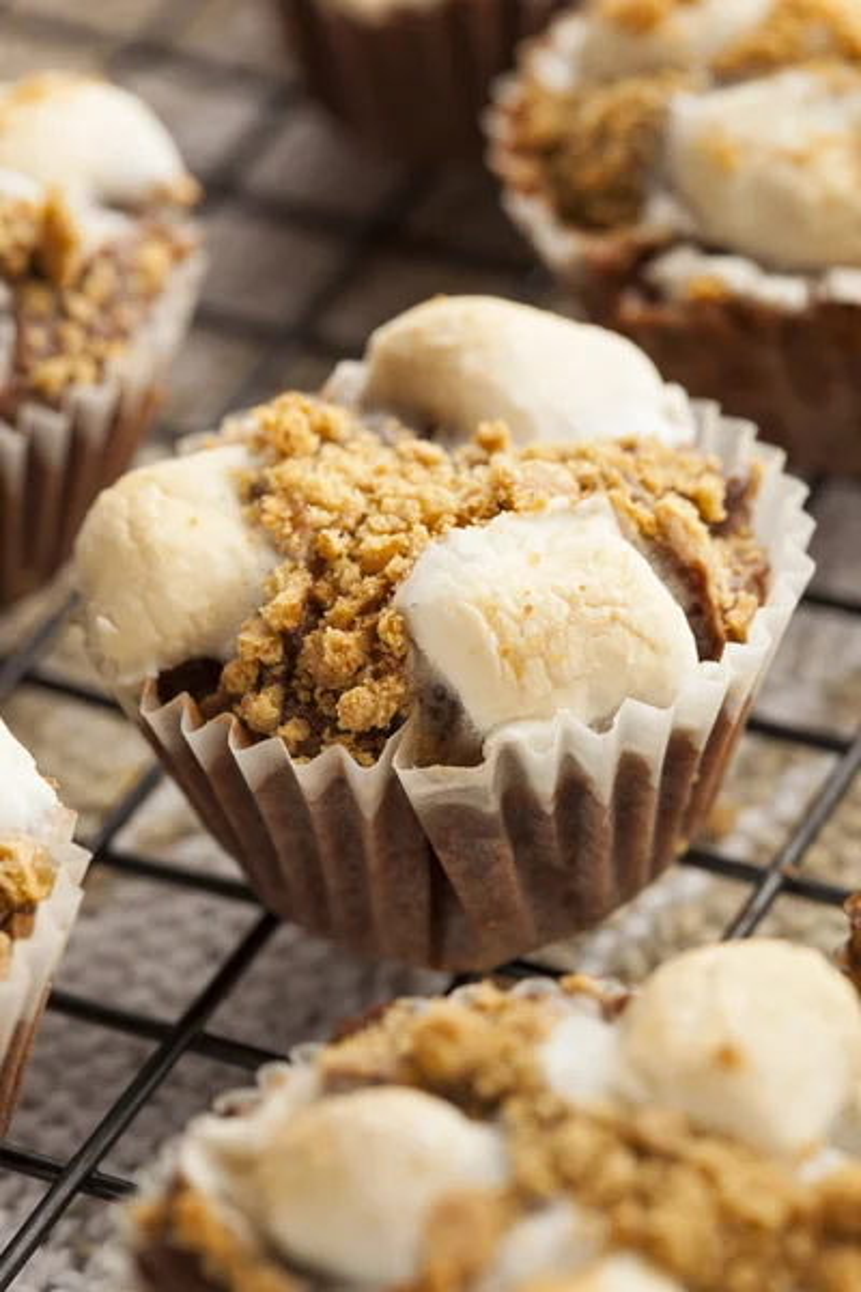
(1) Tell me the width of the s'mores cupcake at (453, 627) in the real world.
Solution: I'd estimate 0.064 m.
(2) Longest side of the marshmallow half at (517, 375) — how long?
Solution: I'd say 0.031 m.
